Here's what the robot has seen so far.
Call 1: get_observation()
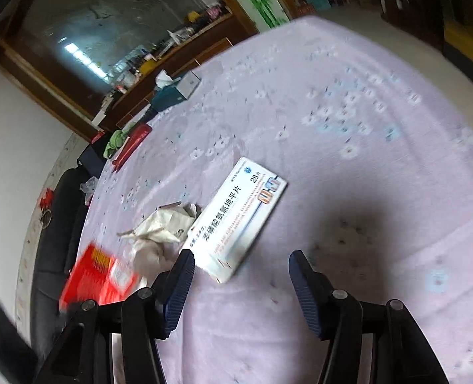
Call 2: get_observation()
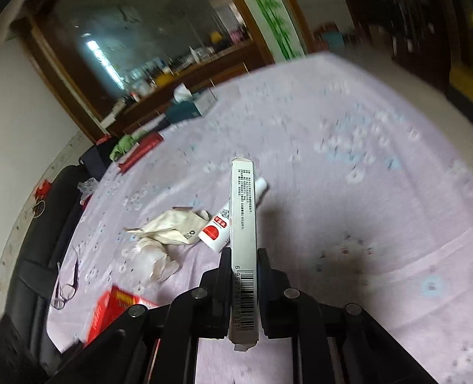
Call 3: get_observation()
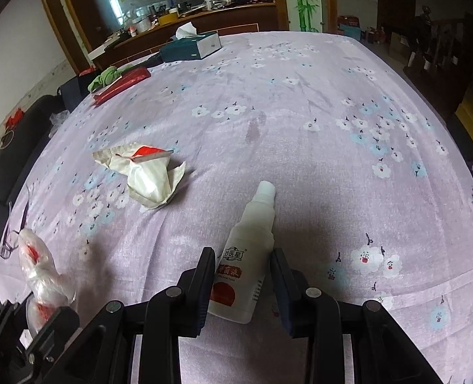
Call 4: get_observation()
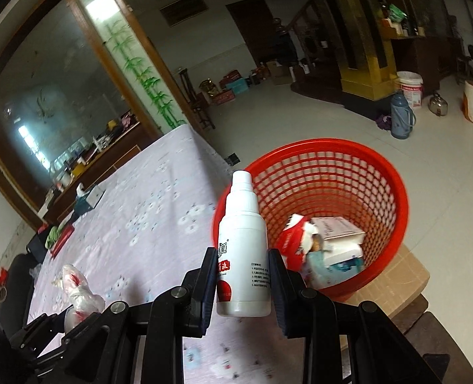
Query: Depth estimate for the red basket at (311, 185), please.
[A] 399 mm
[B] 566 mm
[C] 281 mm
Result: C
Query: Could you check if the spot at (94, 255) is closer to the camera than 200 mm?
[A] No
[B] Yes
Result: A
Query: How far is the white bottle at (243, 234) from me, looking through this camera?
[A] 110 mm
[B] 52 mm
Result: A
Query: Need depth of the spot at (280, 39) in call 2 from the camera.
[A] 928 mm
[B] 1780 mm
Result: A
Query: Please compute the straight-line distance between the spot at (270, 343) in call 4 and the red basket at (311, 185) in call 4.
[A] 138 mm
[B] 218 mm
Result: B
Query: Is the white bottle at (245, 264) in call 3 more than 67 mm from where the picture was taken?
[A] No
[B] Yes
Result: B
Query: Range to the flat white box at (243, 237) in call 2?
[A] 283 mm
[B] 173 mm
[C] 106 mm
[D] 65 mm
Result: C
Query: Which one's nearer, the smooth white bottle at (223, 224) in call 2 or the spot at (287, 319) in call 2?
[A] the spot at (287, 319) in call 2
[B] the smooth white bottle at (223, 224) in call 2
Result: A
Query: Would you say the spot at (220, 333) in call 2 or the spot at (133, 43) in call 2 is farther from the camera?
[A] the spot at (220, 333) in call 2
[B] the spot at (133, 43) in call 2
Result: B
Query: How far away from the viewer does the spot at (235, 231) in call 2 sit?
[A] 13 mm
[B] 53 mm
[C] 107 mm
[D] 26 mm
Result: C
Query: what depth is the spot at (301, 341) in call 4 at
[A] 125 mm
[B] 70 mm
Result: A
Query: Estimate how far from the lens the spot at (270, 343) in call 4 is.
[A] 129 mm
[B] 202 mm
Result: A
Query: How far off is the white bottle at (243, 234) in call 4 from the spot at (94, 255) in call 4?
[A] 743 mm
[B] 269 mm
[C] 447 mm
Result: C
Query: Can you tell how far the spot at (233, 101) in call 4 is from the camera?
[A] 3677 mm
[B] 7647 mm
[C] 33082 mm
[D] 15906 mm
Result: A
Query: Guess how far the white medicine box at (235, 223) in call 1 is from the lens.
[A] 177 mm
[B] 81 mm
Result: A
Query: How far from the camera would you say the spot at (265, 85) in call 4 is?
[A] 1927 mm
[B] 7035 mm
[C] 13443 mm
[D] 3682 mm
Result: D
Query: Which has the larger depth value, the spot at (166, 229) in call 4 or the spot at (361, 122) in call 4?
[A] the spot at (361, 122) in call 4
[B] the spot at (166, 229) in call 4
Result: A
